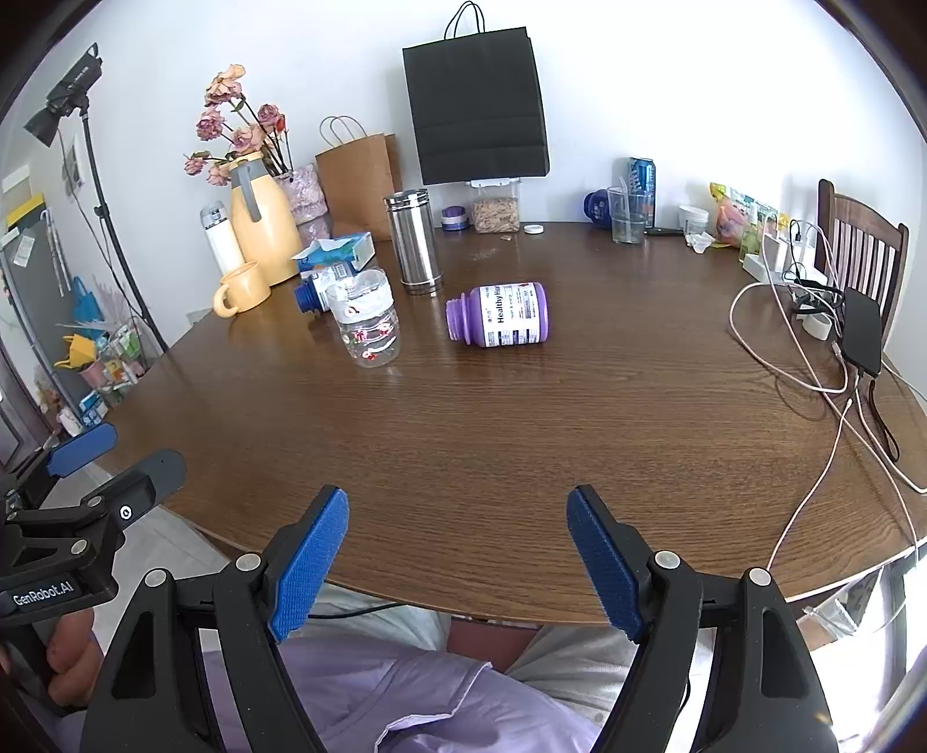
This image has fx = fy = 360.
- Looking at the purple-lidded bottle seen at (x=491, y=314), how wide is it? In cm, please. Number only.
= 6.1
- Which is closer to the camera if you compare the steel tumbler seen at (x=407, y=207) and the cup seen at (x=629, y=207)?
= steel tumbler
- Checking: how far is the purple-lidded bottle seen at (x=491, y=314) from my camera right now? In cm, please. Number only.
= 33.8
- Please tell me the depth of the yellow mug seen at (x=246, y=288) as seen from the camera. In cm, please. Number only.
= 58.4
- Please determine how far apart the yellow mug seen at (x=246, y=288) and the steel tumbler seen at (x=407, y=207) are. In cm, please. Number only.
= 38.2
